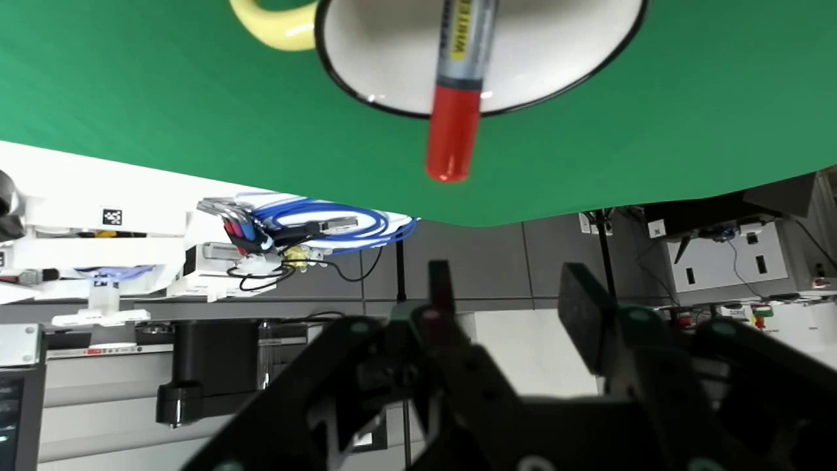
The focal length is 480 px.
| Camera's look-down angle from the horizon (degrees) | 13 |
